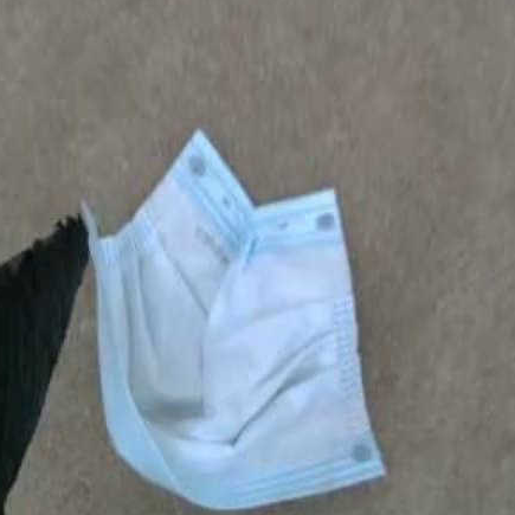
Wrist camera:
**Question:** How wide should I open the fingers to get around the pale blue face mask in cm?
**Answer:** 9.9 centimeters.

